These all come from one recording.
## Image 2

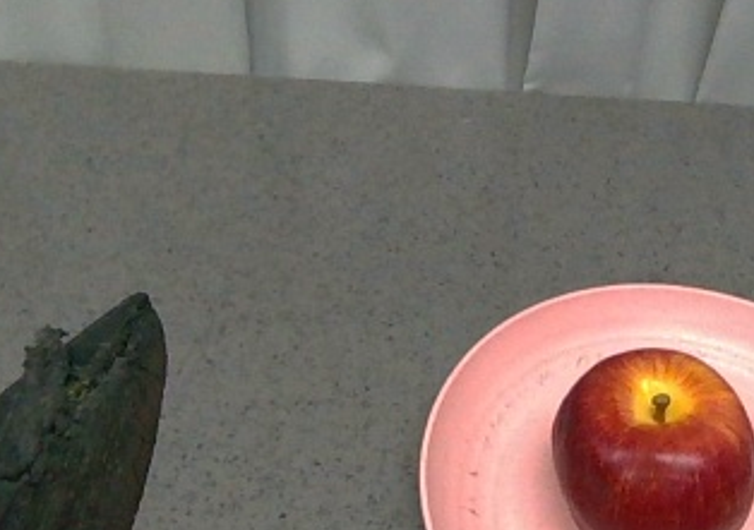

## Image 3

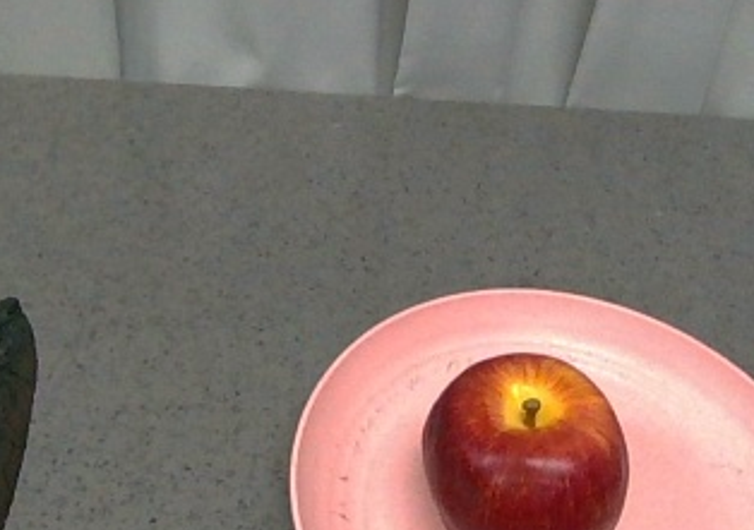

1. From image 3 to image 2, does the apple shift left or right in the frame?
Right.
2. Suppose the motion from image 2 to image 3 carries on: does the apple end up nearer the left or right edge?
Left.
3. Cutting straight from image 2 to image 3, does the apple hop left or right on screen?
Left.
